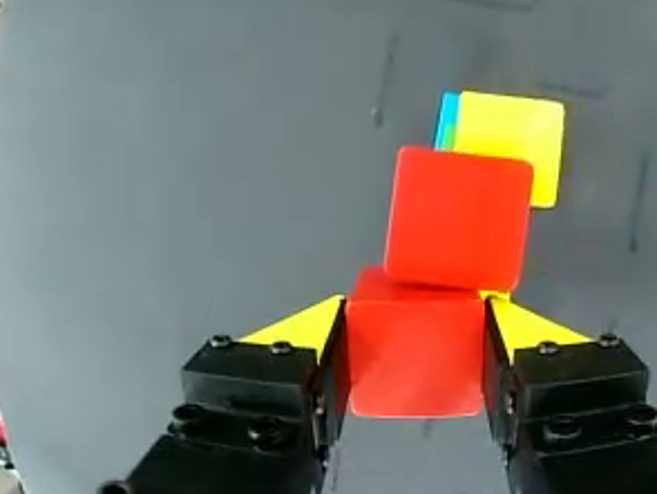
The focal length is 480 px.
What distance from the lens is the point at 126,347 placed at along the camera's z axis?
0.30 meters

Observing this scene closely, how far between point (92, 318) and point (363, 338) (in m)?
0.27

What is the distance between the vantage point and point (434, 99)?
20.6cm

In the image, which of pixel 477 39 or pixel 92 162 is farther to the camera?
pixel 92 162

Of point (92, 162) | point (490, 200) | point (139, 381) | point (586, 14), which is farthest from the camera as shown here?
point (139, 381)

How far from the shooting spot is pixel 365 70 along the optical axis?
0.700 feet

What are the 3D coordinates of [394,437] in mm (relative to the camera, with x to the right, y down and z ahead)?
(31, 108, 249)

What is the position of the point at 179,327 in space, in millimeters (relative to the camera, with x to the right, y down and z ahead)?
(-91, 52, 276)

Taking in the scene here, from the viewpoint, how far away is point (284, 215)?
240 millimetres

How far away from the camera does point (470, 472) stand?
0.24 m

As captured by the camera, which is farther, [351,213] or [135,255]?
[135,255]

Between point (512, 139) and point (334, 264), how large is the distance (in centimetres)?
13.2

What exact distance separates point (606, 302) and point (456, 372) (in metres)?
0.14

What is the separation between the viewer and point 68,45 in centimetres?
27.1

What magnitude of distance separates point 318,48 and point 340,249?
0.10m

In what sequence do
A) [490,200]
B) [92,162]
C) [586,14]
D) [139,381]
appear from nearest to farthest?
[490,200]
[586,14]
[92,162]
[139,381]

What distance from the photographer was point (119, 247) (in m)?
0.28

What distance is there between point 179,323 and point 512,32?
0.24 metres

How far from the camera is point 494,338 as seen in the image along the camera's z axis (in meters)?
0.09

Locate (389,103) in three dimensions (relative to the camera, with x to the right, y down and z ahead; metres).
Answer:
(0.028, -0.067, 0.213)

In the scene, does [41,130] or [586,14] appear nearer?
[586,14]

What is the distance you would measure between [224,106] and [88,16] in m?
0.13

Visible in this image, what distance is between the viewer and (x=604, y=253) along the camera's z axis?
0.20 meters
